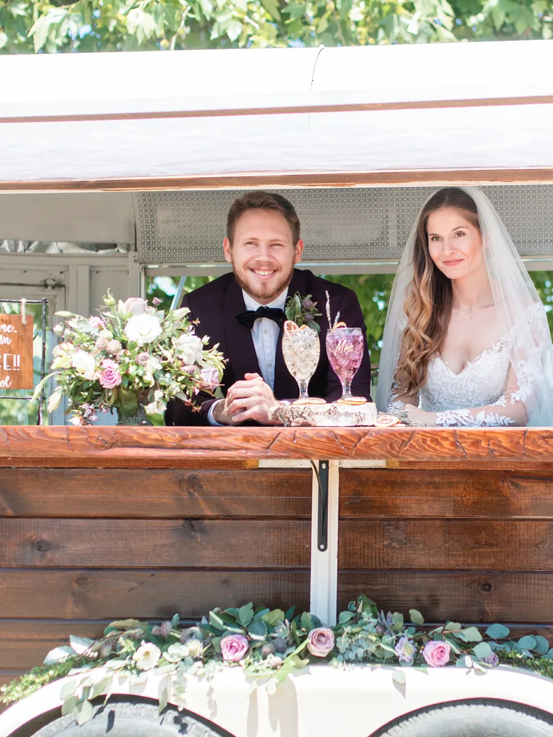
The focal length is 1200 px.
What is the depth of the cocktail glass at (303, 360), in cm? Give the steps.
Endpoints: (300, 325), (300, 399)
True span ≈ 19.4 cm
Apparent span = 399 − 325 = 74 px
Depth = focal length × true span ÷ apparent span = 1200 × 19.4 ÷ 74 = 314.6 cm
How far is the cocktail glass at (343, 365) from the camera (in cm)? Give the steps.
Endpoints: (343, 324), (343, 397)
True span ≈ 19.5 cm
Apparent span = 397 − 324 = 73 px
Depth = focal length × true span ÷ apparent span = 1200 × 19.5 ÷ 73 = 320.5 cm
